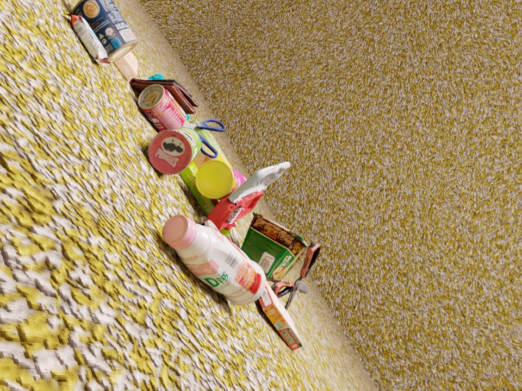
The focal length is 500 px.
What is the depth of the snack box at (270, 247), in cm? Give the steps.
Edge pixels: (245, 236), (296, 264)
Actual span across the view ≈ 12.0 cm
Span in pixels = sqrt((296 - 245)^2 + (264 - 236)^2) = 58 px
Distance = focal length * actual span / span in pixels = 500 * 12.0 / 58 = 103.4 cm
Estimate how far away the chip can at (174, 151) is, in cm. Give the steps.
Edge pixels: (147, 151), (200, 151)
Actual span across the view ≈ 9.5 cm
Span in pixels = 200 - 147 = 53 px
Distance = focal length * actual span / span in pixels = 500 * 9.5 / 53 = 89.6 cm
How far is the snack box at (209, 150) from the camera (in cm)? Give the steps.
Edge pixels: (200, 122), (215, 203)
Actual span across the view ≈ 20.5 cm
Span in pixels = sqrt((215 - 200)^2 + (203 - 122)^2) = 82 px
Distance = focal length * actual span / span in pixels = 500 * 20.5 / 82 = 125.0 cm
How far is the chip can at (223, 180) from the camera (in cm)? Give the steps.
Edge pixels: (231, 168), (203, 196)
Actual span across the view ≈ 7.9 cm
Span in pixels = sqrt((231 - 203)^2 + (196 - 168)^2) = 40 px
Distance = focal length * actual span / span in pixels = 500 * 7.9 / 40 = 98.8 cm
